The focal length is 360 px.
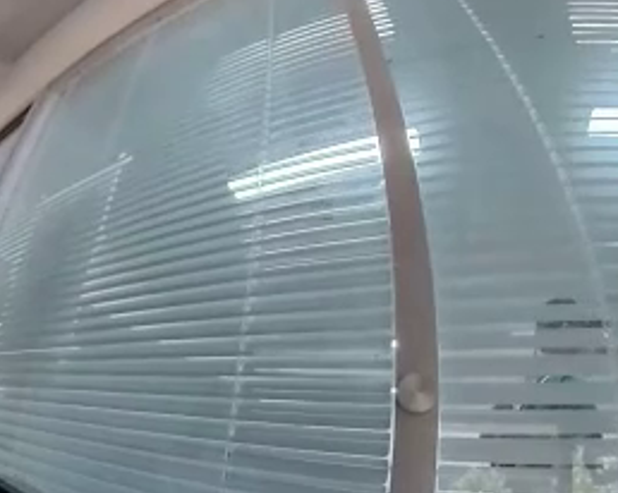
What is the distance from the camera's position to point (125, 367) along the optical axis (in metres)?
0.403

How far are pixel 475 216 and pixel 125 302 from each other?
1.430ft

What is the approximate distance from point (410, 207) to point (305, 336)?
0.533ft

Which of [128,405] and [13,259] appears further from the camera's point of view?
[13,259]

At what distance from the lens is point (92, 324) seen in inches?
18.34

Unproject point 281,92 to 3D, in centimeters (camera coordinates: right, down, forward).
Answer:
(-3.4, -24.3, 59.6)

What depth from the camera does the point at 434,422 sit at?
0.258 metres

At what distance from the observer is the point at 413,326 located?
1.020ft

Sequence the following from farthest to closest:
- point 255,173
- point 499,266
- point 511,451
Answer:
1. point 255,173
2. point 499,266
3. point 511,451

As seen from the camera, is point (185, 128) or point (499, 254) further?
point (185, 128)

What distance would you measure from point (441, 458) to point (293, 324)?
0.186m

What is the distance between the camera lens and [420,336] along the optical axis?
0.998 feet

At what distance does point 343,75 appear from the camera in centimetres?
55.9

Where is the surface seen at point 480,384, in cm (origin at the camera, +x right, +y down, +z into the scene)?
(13.9, 9.7, 27.4)

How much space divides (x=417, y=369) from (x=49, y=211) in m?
0.796

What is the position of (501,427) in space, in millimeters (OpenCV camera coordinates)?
(153, 122, 252)

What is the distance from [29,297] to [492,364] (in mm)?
726

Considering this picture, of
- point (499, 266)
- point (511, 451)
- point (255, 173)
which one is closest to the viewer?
point (511, 451)

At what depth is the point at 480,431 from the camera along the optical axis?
25.3 cm

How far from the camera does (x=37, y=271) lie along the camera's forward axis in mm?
595

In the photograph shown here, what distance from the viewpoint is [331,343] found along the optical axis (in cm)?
34.0

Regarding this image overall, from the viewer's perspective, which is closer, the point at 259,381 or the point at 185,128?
the point at 259,381

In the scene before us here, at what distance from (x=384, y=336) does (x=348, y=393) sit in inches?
2.37
